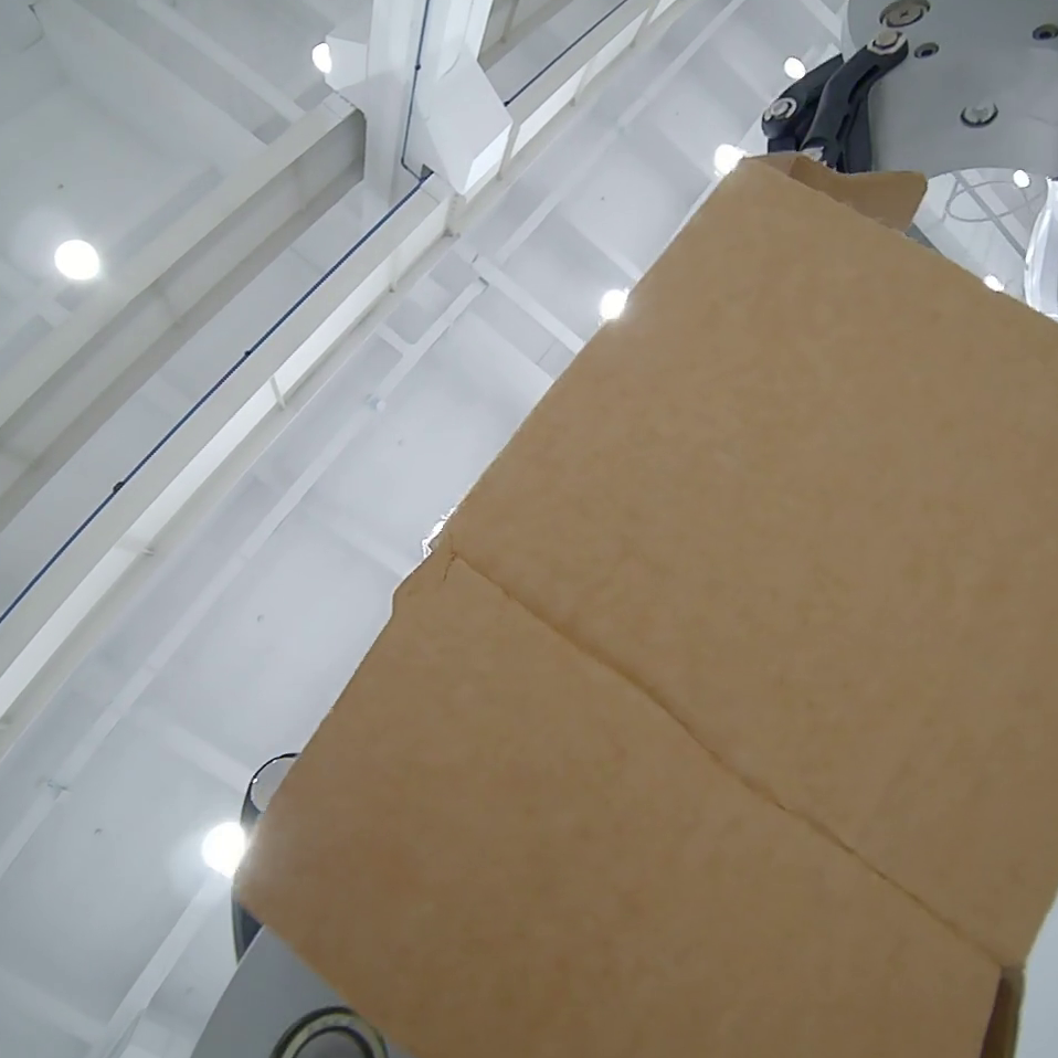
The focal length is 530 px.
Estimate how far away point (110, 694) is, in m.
2.874
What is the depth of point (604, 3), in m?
3.498
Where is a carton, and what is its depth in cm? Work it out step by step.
Location: (709, 775)
Opposite edges: (484, 476), (1044, 915)
Size in the image = √((1044 - 484)² + (915 - 476)²) = 712 px
Real size ≈ 6.8 cm
Depth = focal length × real size / size in the image = 530 × 6.8 / 712 = 5.1 cm
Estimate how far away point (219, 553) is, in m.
3.052
